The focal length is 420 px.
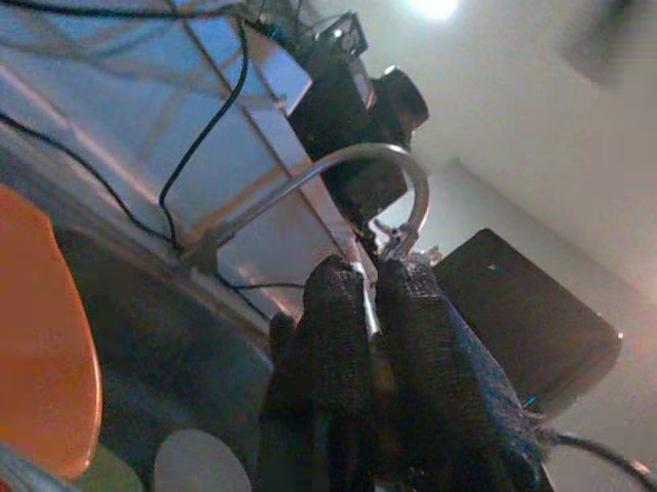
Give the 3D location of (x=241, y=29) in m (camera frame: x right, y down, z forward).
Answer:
(-0.092, -0.230, 0.419)

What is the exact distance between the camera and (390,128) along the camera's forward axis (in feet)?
2.570

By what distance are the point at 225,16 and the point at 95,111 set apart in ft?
0.549

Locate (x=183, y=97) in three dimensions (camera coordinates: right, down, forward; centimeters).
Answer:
(-16.4, -17.3, 45.6)

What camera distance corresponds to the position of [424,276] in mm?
83

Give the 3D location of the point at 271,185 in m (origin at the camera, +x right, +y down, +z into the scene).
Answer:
(-0.086, -0.098, 0.595)

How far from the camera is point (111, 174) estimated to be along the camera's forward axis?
48.2cm

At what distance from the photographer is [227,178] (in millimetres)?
564

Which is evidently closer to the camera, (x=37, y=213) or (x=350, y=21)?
(x=37, y=213)

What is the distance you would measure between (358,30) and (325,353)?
82.2 centimetres

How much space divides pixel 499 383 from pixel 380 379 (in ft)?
0.059

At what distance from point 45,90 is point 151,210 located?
17.7 cm

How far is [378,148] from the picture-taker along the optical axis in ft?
1.687

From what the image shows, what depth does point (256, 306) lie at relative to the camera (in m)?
0.771

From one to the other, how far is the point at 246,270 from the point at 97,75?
0.379m

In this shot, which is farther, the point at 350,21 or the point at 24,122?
the point at 350,21

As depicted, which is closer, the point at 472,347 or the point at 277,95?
the point at 472,347

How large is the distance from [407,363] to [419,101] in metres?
0.821

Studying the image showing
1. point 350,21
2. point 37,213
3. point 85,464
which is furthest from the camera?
point 350,21

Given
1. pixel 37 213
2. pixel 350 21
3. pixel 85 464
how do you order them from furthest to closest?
pixel 350 21 > pixel 37 213 > pixel 85 464

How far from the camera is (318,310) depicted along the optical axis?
0.071 m

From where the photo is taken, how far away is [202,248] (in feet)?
1.760

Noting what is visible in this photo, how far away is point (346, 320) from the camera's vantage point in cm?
6.8
